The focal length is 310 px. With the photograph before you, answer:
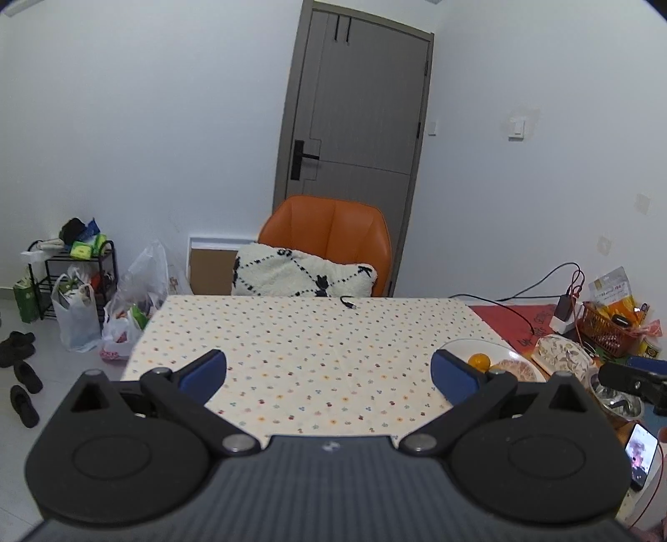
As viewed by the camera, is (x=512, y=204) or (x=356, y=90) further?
(x=356, y=90)

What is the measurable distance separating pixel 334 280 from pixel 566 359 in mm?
752

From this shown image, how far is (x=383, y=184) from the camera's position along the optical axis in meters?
1.92

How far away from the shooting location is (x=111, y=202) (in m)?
1.52

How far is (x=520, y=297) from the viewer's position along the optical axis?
3.613ft

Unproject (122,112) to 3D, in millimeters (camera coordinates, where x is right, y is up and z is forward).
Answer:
(-1233, 985, 1332)

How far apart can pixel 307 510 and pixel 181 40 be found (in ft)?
6.79

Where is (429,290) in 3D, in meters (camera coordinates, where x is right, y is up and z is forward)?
(0.588, -0.070, 1.784)

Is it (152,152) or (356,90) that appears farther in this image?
(356,90)

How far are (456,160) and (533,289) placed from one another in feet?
2.79

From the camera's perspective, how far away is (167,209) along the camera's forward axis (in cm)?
164.6

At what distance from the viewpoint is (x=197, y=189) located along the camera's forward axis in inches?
65.19

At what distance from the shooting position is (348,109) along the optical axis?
65.81 inches

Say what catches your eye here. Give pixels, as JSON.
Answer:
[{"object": "phone", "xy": [642, 454]}, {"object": "plate", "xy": [458, 346]}]

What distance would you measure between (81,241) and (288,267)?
140.8 cm

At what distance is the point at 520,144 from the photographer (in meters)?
1.06

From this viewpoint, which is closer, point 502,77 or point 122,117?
point 502,77

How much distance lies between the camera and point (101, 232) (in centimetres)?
156.2
